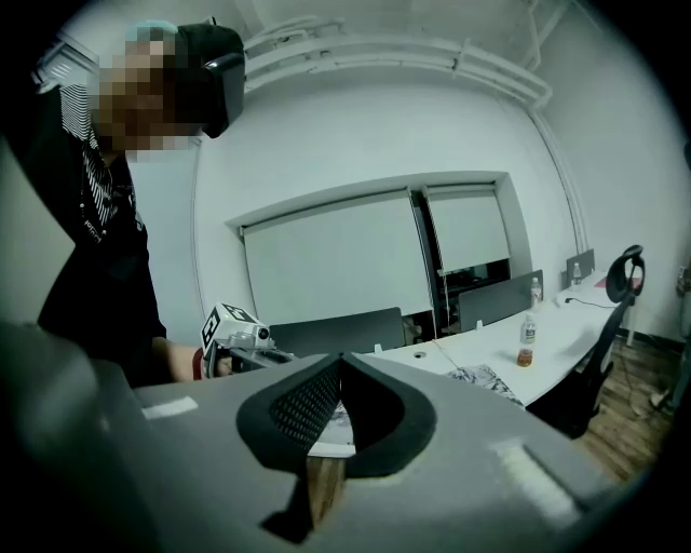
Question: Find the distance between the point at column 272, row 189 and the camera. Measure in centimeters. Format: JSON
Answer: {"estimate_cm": 97}

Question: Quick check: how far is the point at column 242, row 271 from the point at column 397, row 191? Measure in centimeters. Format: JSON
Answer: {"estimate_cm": 127}

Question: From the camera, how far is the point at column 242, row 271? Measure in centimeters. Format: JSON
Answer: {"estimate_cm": 111}

